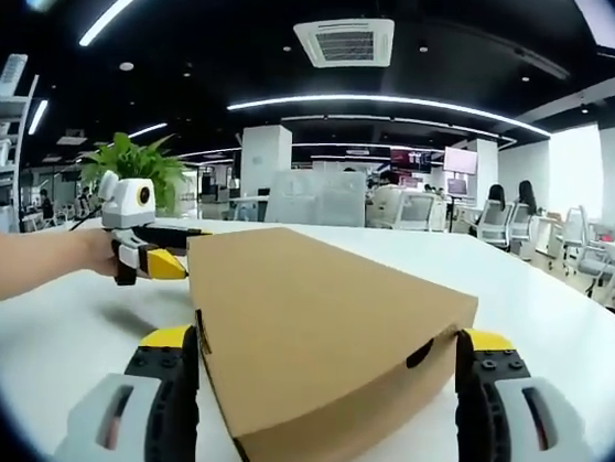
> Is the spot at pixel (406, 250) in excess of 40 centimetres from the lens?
yes
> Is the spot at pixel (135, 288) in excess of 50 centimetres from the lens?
no
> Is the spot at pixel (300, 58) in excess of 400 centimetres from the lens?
no
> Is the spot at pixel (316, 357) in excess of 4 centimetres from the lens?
yes
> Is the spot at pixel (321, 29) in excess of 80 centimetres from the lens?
yes
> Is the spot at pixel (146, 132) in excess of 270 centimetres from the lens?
yes
